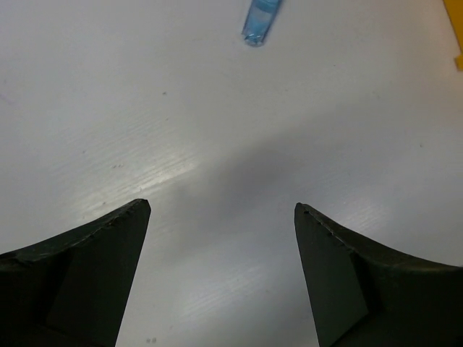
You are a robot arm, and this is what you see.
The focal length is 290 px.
Input: Is the gripper's aim off the light-blue translucent plastic highlighter pen by no more than 0.74 inches?
Output: no
Input: Estimate how much forward motion is left before the fingertips draw even with the light-blue translucent plastic highlighter pen. Measure in inches. Use a full sentence.
Output: Only counting the approach direction, the light-blue translucent plastic highlighter pen is forward of the fingertip plane by 7.3 inches.
